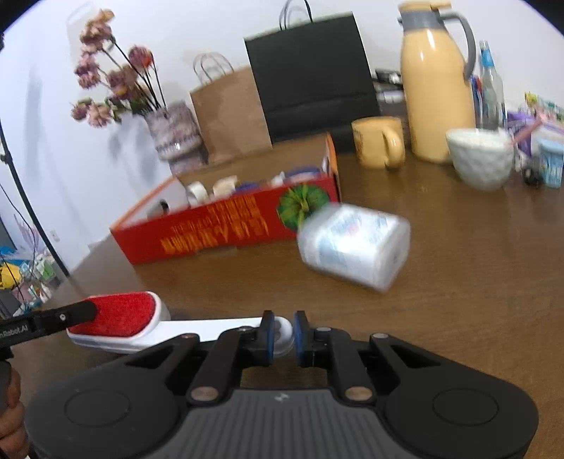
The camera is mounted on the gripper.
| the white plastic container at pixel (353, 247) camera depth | 8 in |
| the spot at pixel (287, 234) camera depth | 12 in |
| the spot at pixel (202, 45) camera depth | 21 in |
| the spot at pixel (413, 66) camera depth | 13 in |
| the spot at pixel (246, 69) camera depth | 21 in |
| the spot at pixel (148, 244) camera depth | 13 in |
